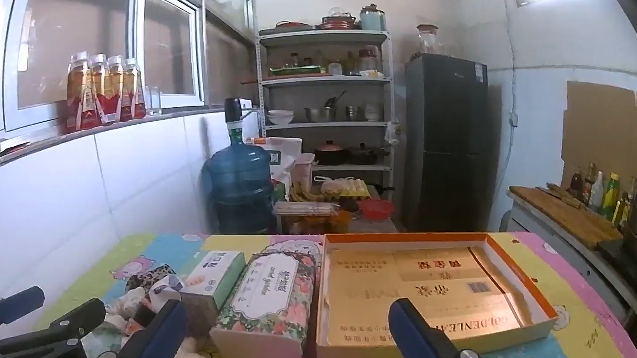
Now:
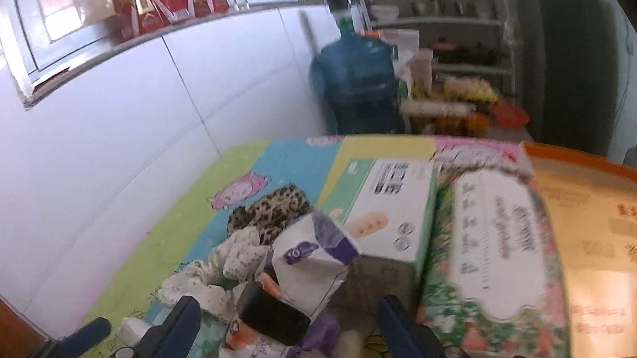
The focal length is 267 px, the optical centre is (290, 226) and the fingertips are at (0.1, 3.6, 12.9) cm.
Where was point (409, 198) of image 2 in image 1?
[218, 269]
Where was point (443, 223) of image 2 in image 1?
[238, 281]
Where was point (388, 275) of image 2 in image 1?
[203, 304]
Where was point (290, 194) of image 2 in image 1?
[165, 271]
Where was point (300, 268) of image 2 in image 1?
[160, 295]
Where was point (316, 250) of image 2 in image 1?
[167, 287]
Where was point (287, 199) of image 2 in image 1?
[163, 273]
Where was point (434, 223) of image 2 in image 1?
[237, 281]
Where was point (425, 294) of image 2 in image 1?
[221, 311]
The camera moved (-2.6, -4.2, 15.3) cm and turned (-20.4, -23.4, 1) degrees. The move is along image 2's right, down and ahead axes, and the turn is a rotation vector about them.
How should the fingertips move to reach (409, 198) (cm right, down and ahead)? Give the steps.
Same point in image 1: (218, 269)
Lens distortion: too large to triangulate
Estimated depth ≈ 13.8 cm
Right of the camera ≈ 6.7 cm
Down from the camera ≈ -1.6 cm
Offset = (right, down, depth) − fingertips = (6.7, -1.6, 13.8) − (0.1, 3.6, 12.9) = (6.6, -5.2, 0.9) cm
Is that point where the fingertips would close? no
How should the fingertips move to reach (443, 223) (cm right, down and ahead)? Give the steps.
Same point in image 1: (238, 281)
Lens distortion: too large to triangulate
Estimated depth ≈ 13.5 cm
Right of the camera ≈ 8.8 cm
Down from the camera ≈ -0.2 cm
Offset = (right, down, depth) − fingertips = (8.8, -0.2, 13.5) − (0.1, 3.6, 12.9) = (8.7, -3.8, 0.6) cm
Is that point where the fingertips would close? no
